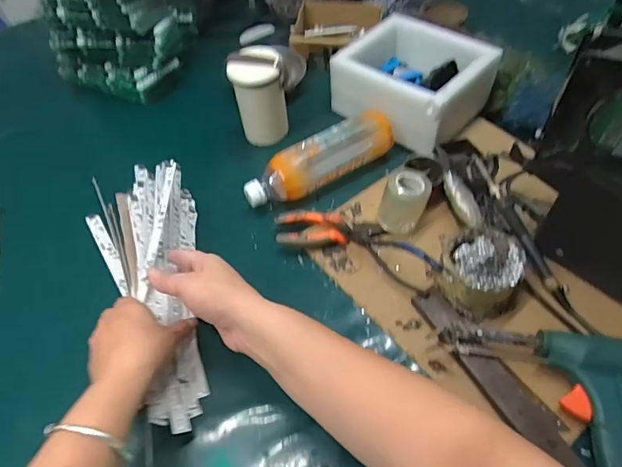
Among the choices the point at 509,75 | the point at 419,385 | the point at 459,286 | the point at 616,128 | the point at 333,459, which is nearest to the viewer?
the point at 419,385

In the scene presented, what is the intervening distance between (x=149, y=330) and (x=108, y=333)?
0.04 m

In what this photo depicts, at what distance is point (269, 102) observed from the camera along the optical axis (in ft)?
2.07

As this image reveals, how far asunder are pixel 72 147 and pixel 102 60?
0.16 meters

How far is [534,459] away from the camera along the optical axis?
29.5 cm

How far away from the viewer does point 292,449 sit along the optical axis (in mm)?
428

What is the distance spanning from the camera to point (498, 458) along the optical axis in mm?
292

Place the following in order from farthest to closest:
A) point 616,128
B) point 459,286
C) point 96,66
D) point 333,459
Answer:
1. point 96,66
2. point 459,286
3. point 333,459
4. point 616,128

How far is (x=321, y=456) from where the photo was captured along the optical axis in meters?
0.42

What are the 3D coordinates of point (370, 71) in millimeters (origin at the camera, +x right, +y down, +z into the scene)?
(84, -228, 628)

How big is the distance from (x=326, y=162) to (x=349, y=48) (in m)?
0.20

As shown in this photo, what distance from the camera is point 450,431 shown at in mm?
306

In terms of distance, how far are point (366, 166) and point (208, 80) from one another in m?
0.40

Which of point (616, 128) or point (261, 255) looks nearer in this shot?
point (616, 128)

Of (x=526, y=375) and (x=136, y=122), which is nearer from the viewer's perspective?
(x=526, y=375)

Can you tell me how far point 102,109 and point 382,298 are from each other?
63.8 cm

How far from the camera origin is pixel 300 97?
755mm

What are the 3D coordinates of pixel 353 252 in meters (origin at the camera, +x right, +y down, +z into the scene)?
(0.053, 0.023, 0.558)

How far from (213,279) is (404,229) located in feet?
0.82

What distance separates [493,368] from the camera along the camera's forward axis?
44.5cm

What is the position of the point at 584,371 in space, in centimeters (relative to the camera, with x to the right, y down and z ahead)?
(25.2, 12.7, 41.9)

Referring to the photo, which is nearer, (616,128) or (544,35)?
(616,128)

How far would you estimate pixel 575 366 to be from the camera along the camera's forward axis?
42.4cm
